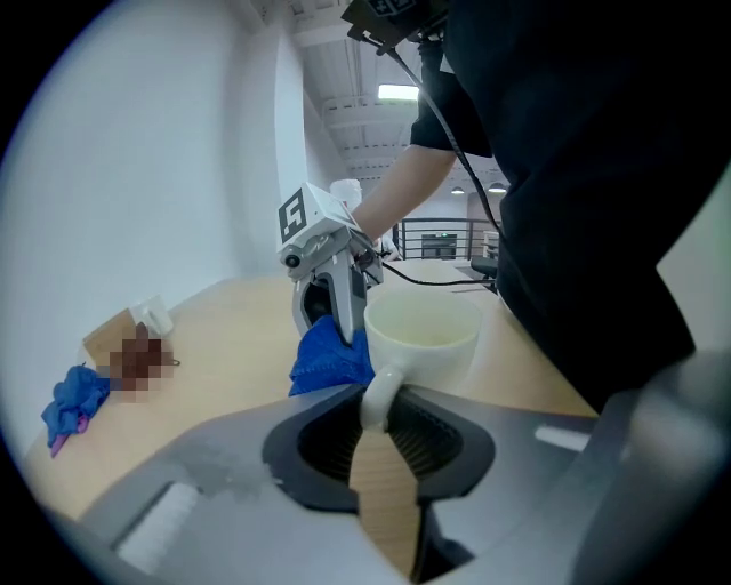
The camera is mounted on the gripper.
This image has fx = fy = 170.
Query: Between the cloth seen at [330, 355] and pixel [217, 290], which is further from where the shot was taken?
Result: Pixel [217, 290].
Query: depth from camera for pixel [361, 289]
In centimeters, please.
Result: About 17.4 cm.
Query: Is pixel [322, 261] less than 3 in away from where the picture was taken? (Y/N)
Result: N.
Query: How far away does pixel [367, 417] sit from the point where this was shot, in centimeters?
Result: About 8.9 cm.
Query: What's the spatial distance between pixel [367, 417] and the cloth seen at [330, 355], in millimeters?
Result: About 55 mm.
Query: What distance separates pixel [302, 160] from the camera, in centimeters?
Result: About 104.4 cm.
